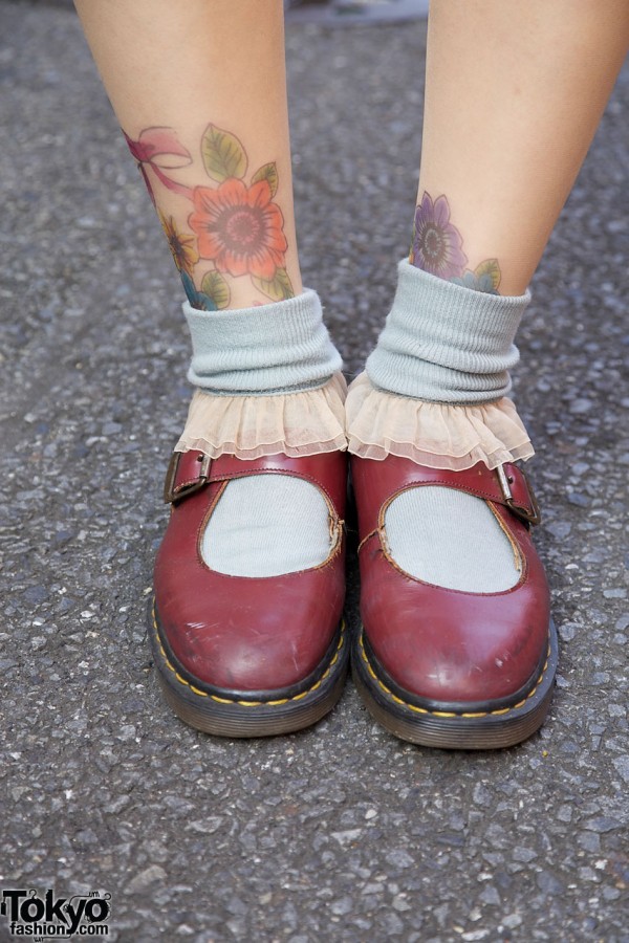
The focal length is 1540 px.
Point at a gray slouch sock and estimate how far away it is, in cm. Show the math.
Pixel: (452, 373)
Opposite edges: (442, 279), (452, 587)
Size in pixels = √((452 − 442)² + (587 − 279)²) = 308 px
Actual size ≈ 16.7 cm
Depth = focal length × actual size ÷ size in pixels = 1540 × 16.7 ÷ 308 = 83.5 cm
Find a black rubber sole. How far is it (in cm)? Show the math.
Pixel: (449, 721)
Opposite edges: (363, 700), (545, 715)
Size in pixels = √((545 − 363)² + (715 − 700)²) = 183 px
Actual size ≈ 9.0 cm
Depth = focal length × actual size ÷ size in pixels = 1540 × 9.0 ÷ 183 = 75.7 cm
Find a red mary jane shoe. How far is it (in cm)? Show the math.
Pixel: (451, 630)
Opposite edges: (421, 466), (476, 747)
Size in pixels = √((476 − 421)² + (747 − 466)²) = 286 px
Actual size ≈ 14.3 cm
Depth = focal length × actual size ÷ size in pixels = 1540 × 14.3 ÷ 286 = 77.0 cm
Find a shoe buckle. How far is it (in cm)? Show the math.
Pixel: (511, 501)
Opposite edges: (497, 466), (537, 523)
Size in pixels = √((537 − 497)² + (523 − 466)²) = 70 px
Actual size ≈ 3.8 cm
Depth = focal length × actual size ÷ size in pixels = 1540 × 3.8 ÷ 70 = 83.6 cm
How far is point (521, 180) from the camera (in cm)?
80.4
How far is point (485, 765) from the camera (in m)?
0.770
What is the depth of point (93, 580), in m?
0.885
